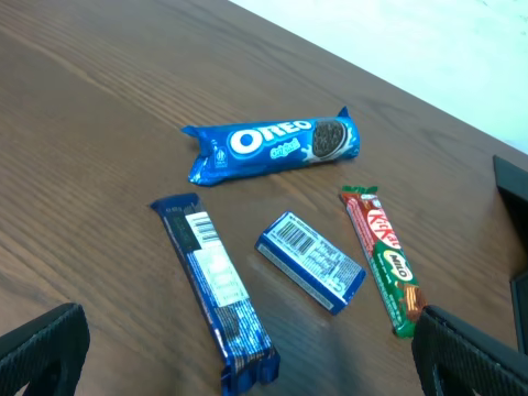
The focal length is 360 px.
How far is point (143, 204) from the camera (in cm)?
27.3
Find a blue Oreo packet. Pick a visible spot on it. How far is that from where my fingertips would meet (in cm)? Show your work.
Where the fingertips would meet: at (245, 325), depth ~ 9.5 cm
Blue Oreo packet: at (263, 147), depth ~ 30.3 cm
Forward = object depth - fingertip depth = 30.3 - 9.5 = 20.8 cm
Right of the fingertips ~ 1.3 cm
Down from the fingertips ~ -7.7 cm
Straight-line distance = sqrt(forward**2 + right**2 + down**2) = sqrt(20.8**2 + 1.3**2 + (-7.7)**2) = 22.2 cm
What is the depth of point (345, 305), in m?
0.24
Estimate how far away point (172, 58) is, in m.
0.42
